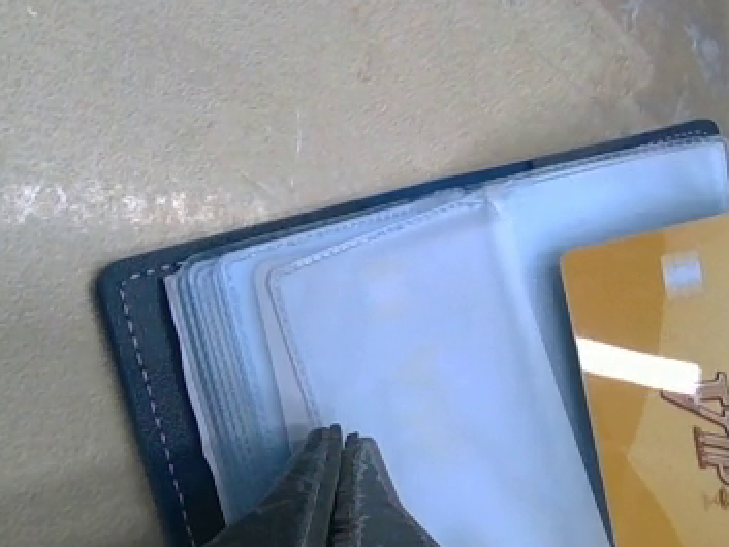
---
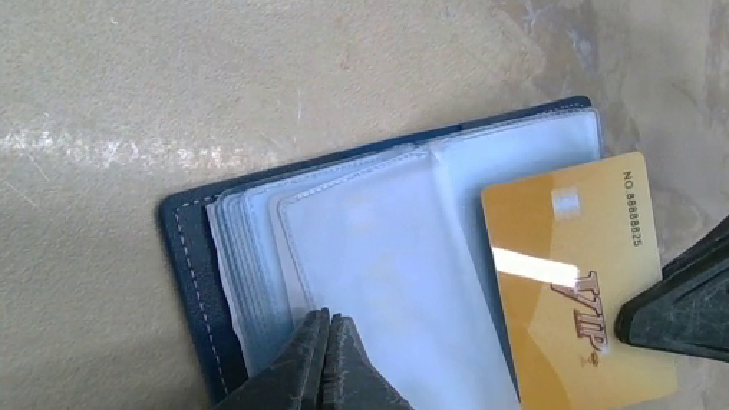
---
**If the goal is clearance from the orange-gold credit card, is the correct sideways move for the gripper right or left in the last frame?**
left

